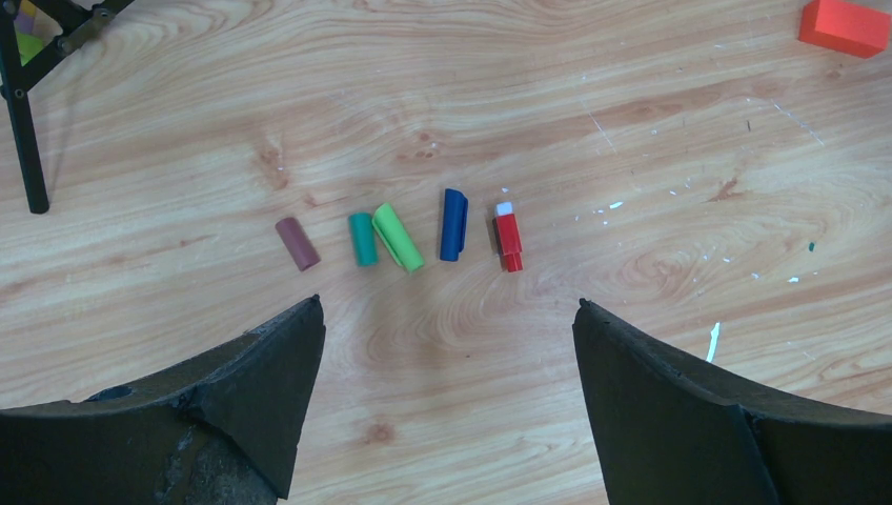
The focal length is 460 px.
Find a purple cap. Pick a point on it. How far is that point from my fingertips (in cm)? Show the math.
Where the fingertips would meet: pixel (449, 310), depth ≈ 14.9 cm
Purple cap: pixel (299, 246), depth ≈ 25.9 cm
Forward = object depth − fingertip depth = 25.9 − 14.9 = 11.0 cm
Right of the fingertips ≈ -8.7 cm
Down from the fingertips ≈ -2.3 cm
Distance = √(forward² + right² + down²) = √(11.0² + (-8.7)² + (-2.3)²) = 14.2 cm
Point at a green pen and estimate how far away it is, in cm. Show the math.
Location: (385, 221)
Edge pixels: (378, 210), (415, 269)
Span in the image = √((415 − 378)² + (269 − 210)²) = 70 px
Actual span ≈ 4.0 cm
Depth = focal length × actual span / span in the image = 460 × 4.0 / 70 = 26.3 cm
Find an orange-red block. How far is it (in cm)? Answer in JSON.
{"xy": [844, 26], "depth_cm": 28.8}
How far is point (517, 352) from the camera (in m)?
0.272
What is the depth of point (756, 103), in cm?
29.4
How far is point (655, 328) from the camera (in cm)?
27.9
